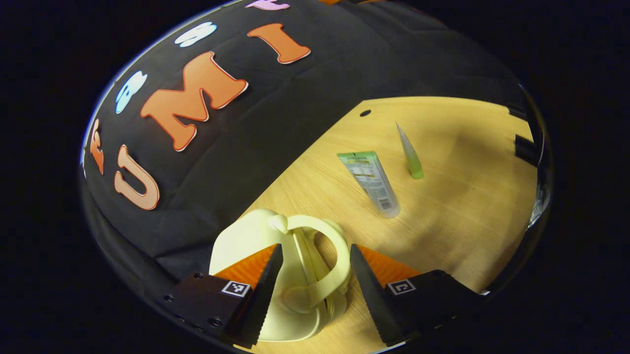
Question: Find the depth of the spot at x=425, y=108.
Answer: From where the picture was taken, the spot at x=425, y=108 is about 14.4 inches away.

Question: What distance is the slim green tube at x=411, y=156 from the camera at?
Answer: The distance between the lens and the slim green tube at x=411, y=156 is 8.3 inches.

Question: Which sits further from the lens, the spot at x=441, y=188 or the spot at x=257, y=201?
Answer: Of the spot at x=257, y=201 and the spot at x=441, y=188, the more distant from the viewpoint is the spot at x=257, y=201.

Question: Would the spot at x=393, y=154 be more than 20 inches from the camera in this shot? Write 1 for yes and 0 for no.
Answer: 0

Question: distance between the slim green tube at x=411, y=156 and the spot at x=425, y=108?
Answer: The distance separating the slim green tube at x=411, y=156 and the spot at x=425, y=108 is roughly 13.3 inches.

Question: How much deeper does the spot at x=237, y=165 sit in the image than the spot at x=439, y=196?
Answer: The offset in depth of the spot at x=237, y=165 relative to the spot at x=439, y=196 is 15.7 inches.

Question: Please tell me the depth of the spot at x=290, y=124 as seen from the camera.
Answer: The distance from the camera to the spot at x=290, y=124 is 24.4 inches.

